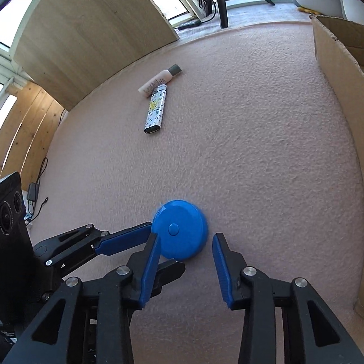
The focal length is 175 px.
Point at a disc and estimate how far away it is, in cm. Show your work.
Pixel: (182, 228)
Opposite edges: (169, 201), (191, 257)
Span in the image = sqrt((191 - 169)^2 + (257 - 201)^2) = 60 px
Actual span: about 4.8 cm
Distance = focal length * actual span / span in the image = 175 * 4.8 / 60 = 14.0 cm
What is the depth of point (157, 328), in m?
0.131
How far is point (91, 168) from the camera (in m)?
0.266
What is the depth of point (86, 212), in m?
0.238
